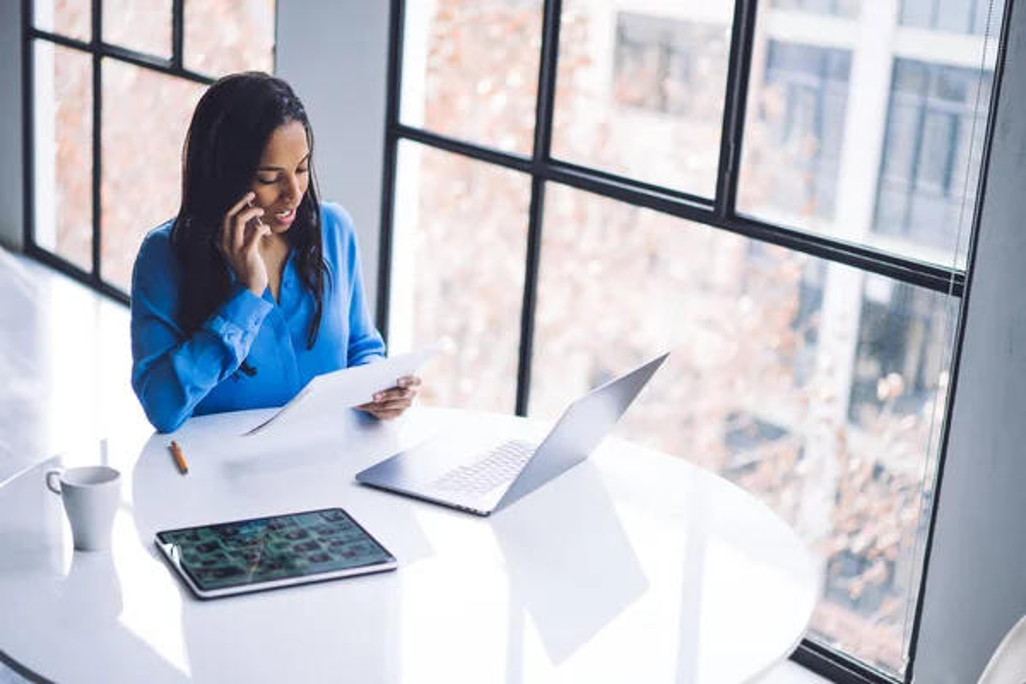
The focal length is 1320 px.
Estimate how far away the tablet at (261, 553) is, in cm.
164.6
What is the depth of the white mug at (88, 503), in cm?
162.3
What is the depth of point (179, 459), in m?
1.929
